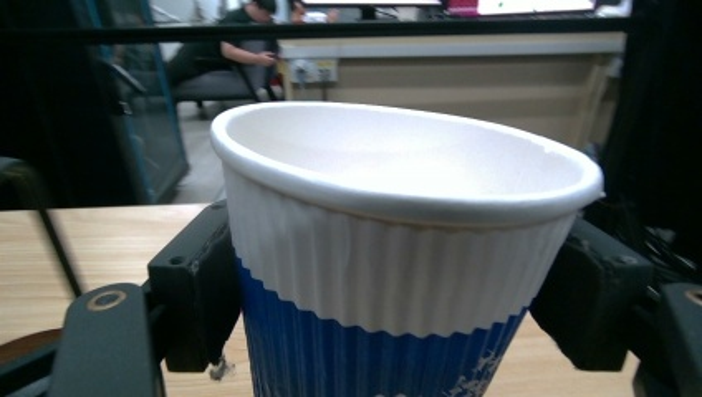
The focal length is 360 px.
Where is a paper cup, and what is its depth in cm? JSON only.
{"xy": [398, 248], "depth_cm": 4.9}
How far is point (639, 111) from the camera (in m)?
1.004
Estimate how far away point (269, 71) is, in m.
3.325
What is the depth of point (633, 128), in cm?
102.8
